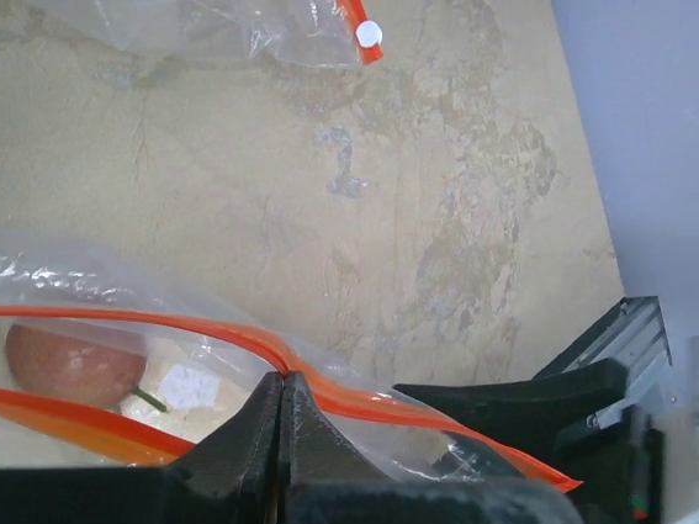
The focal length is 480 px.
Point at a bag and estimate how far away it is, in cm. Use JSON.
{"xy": [333, 33], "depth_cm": 29.5}
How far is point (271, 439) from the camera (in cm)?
9.2
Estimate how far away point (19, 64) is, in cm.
25.8
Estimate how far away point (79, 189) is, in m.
0.273
